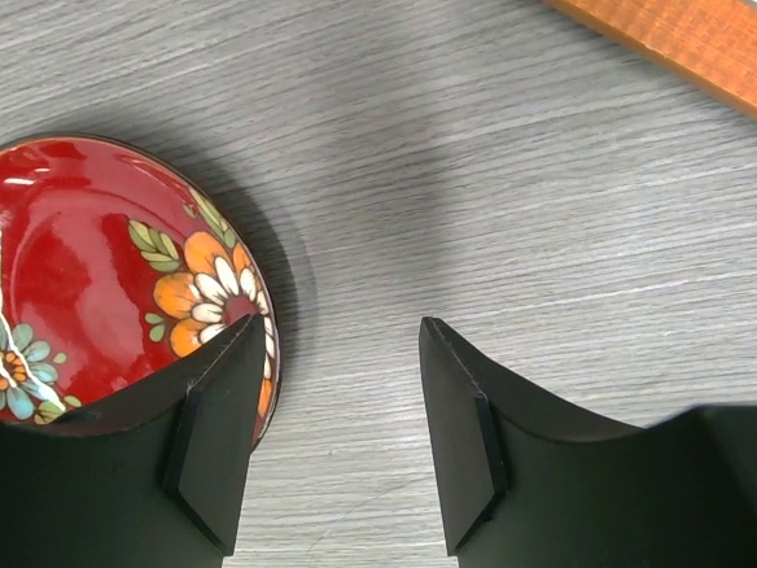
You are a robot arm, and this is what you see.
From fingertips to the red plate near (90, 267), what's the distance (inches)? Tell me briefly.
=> Approximately 4.7 inches.
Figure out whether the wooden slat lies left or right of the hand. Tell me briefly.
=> right
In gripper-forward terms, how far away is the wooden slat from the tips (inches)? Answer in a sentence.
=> I'd say 2.2 inches.
